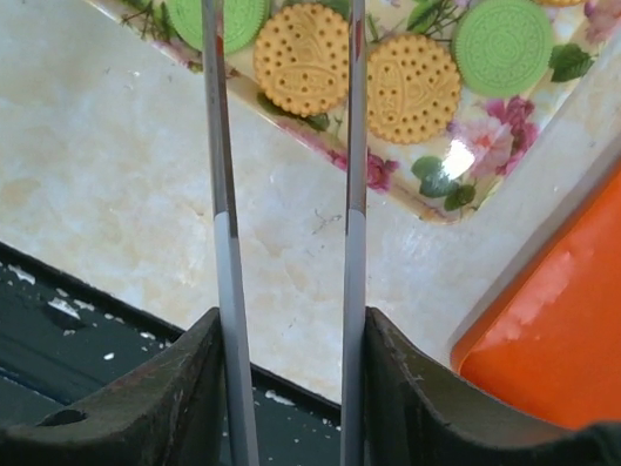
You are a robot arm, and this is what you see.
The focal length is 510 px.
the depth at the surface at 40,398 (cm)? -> ~28.6 centimeters.
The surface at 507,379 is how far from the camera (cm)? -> ~28.2 centimeters.
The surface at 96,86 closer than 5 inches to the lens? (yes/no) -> No.
